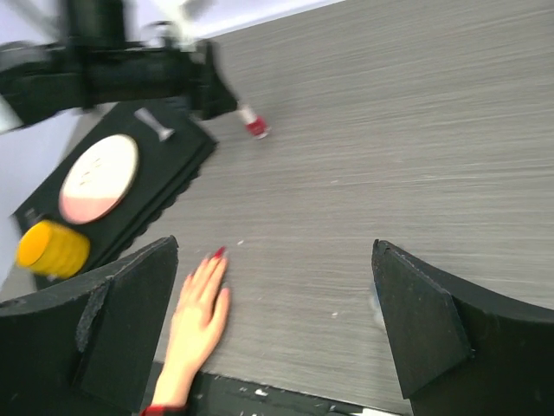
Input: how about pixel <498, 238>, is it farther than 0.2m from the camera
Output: Yes.
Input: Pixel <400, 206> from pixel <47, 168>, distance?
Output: 0.900m.
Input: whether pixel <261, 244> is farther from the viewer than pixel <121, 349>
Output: Yes.
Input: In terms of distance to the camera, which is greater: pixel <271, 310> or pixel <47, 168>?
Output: Pixel <47, 168>.
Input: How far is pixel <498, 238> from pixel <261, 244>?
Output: 0.311m.
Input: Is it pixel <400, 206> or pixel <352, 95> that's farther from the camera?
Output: Pixel <352, 95>.
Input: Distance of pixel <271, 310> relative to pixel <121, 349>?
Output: 0.384m.
